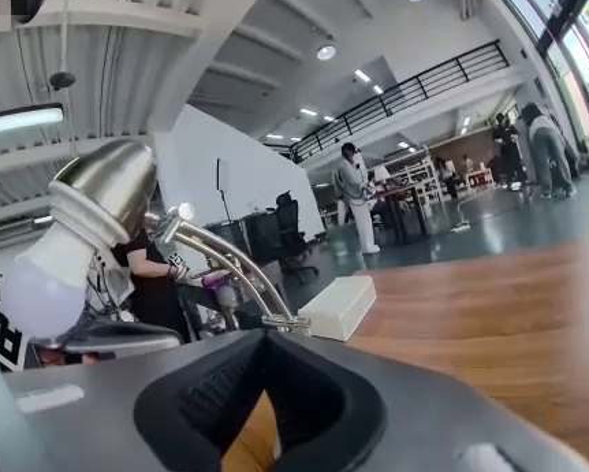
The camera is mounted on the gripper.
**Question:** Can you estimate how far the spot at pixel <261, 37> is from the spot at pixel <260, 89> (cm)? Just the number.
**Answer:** 215

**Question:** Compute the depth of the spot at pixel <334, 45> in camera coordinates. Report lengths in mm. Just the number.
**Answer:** 5000

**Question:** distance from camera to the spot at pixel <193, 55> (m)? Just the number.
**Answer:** 1.25

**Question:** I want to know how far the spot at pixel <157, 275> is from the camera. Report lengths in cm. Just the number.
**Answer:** 110

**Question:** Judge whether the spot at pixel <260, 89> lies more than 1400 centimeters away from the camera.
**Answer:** Nope.

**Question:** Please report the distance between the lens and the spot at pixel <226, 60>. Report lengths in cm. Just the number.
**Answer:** 471

